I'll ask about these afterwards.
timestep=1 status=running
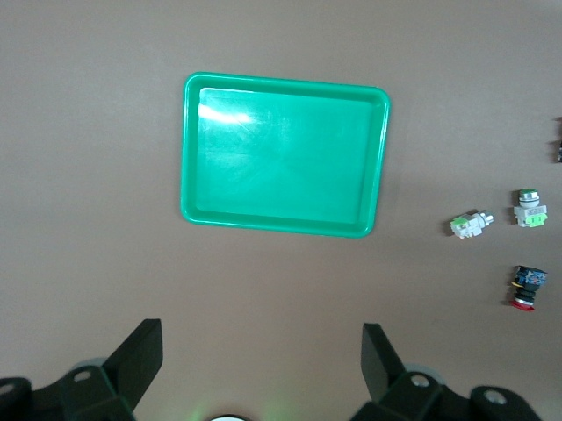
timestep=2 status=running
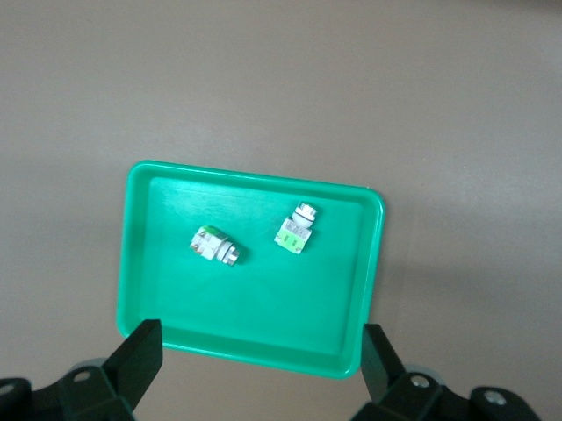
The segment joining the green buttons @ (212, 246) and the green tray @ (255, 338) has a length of 5.9 in.
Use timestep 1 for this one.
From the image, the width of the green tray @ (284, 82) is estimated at 13.4 in.
